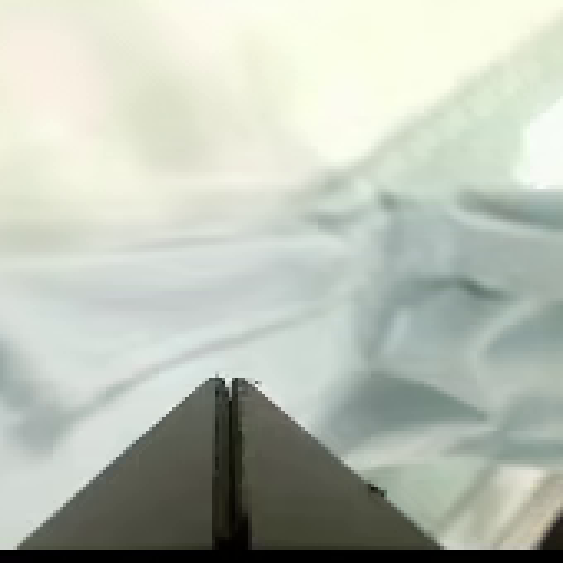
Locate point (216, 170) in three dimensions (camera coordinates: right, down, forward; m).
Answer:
(-0.031, -0.053, 0.381)

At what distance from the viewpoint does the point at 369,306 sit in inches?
18.70

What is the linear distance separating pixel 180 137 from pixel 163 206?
3.3 cm

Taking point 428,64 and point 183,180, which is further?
point 428,64

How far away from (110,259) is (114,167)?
0.041m

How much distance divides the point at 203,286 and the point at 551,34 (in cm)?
35.1

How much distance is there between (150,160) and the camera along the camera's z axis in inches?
13.92

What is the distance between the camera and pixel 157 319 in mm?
370

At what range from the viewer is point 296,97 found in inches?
16.17

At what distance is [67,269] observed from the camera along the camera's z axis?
33.3cm

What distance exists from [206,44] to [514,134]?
0.278 m

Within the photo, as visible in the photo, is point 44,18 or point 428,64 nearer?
point 44,18

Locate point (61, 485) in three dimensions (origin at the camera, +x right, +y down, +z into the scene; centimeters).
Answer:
(-9.7, 9.0, 34.6)

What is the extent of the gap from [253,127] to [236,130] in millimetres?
11

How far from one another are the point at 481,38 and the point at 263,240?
225mm

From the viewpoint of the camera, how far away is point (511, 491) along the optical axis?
0.614 meters

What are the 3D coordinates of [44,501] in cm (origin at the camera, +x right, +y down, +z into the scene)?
(-10.3, 9.6, 34.1)

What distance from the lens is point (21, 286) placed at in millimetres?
320

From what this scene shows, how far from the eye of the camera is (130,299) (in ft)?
1.173

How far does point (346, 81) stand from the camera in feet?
1.427
